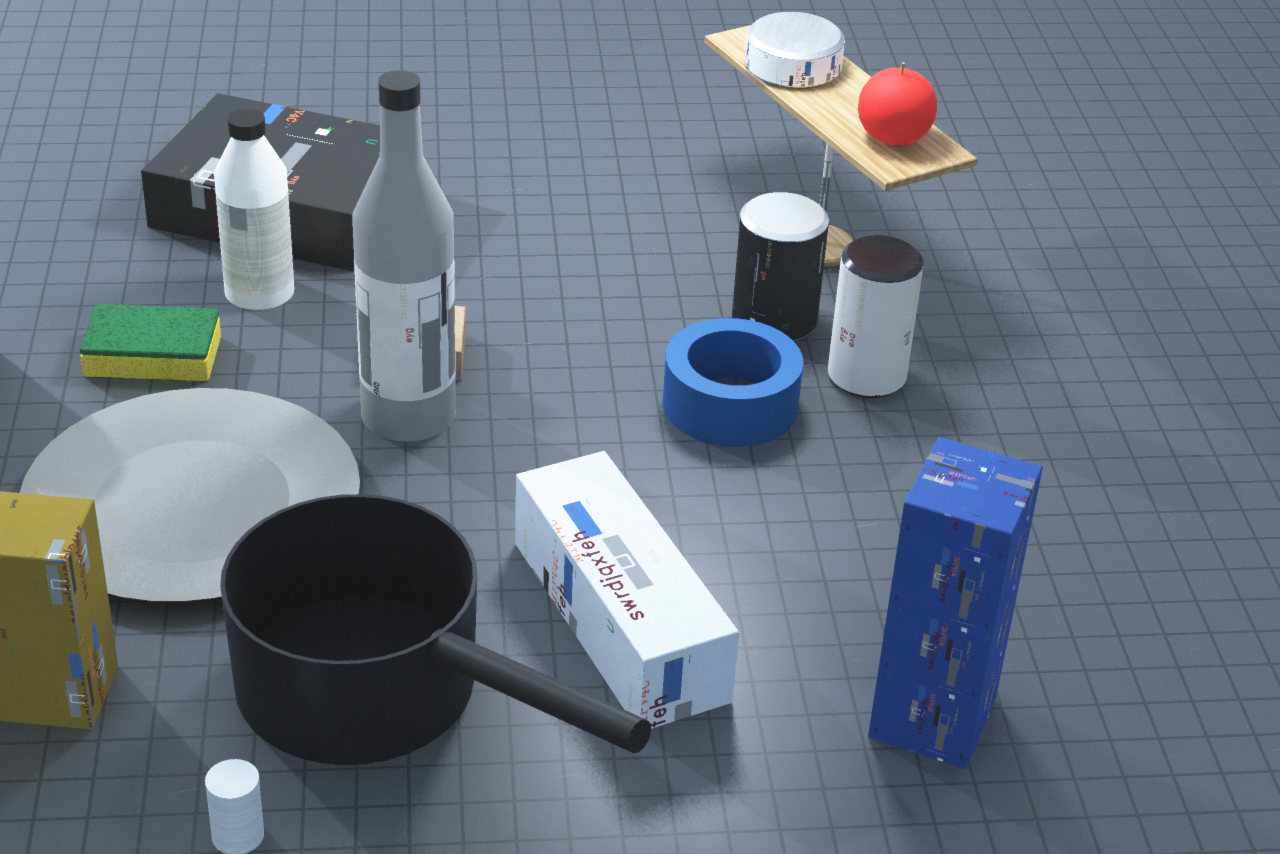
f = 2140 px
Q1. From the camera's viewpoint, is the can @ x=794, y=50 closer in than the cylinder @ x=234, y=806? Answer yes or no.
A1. No.

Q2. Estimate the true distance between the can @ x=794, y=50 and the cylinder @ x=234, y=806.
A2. 2.8 ft.

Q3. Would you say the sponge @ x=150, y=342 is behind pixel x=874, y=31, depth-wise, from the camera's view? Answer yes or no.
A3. No.

